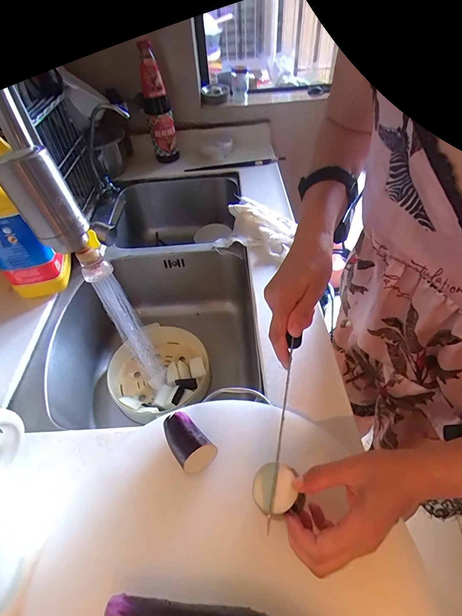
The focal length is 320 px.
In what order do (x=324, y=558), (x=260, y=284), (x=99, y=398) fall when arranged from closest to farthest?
(x=324, y=558) < (x=260, y=284) < (x=99, y=398)

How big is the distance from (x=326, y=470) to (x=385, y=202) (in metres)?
0.252

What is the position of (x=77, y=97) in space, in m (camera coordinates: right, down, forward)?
(-0.321, -0.438, 0.664)

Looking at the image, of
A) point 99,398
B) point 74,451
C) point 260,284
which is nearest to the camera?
point 74,451

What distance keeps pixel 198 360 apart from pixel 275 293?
0.371 m

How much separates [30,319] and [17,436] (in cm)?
25.1

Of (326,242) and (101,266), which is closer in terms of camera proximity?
(326,242)

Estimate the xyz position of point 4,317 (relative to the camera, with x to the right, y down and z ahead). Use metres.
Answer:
(-0.384, 0.015, 0.541)

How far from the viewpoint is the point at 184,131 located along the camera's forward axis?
82.6 centimetres

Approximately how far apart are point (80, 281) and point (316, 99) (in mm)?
795

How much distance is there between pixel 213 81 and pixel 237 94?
0.315 ft

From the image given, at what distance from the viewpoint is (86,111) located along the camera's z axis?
2.225ft

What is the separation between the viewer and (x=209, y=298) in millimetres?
734

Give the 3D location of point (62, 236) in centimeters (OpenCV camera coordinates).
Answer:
(-17.9, -7.6, 33.8)

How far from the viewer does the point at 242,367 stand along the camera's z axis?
682 millimetres

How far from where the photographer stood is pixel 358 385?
22.09 inches

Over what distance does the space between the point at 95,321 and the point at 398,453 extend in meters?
0.578

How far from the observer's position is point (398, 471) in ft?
0.914

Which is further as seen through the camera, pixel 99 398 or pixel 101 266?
pixel 99 398

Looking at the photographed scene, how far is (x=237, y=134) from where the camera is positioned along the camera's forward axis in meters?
0.858

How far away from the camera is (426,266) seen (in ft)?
0.941

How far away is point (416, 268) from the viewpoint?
0.981 feet

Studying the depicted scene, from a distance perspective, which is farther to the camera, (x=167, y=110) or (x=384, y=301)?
(x=167, y=110)
